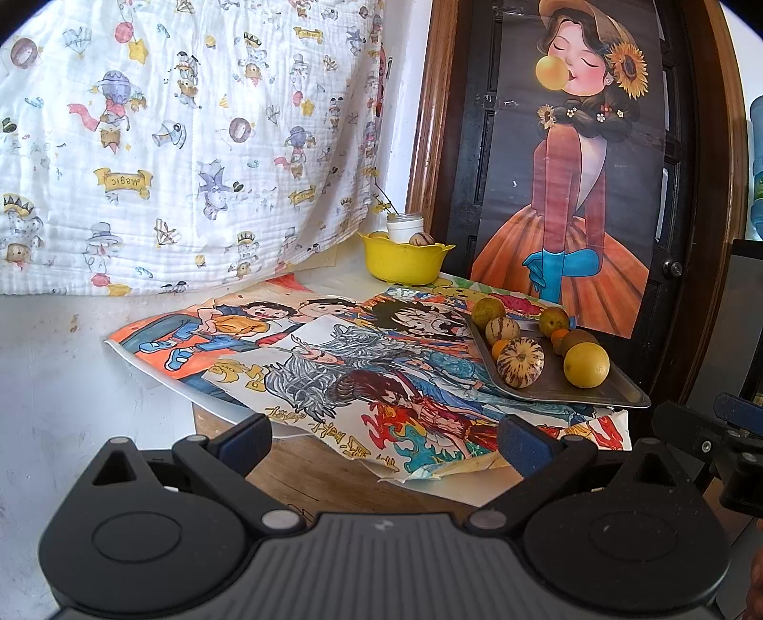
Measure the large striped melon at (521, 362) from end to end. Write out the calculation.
Real size ≈ 5.0 cm
Edge pixels: (511, 340), (531, 384)
Apparent size = √((531 - 511)² + (384 - 340)²) = 48 px
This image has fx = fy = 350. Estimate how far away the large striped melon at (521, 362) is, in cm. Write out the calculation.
Depth = focal length × real size / apparent size = 350 × 5.0 / 48 = 36.5 cm
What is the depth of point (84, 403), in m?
0.292
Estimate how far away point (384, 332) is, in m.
0.479
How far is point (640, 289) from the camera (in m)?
0.936
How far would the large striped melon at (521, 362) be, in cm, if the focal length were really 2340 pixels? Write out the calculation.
Depth = focal length × real size / apparent size = 2340 × 5.0 / 48 = 243.8 cm
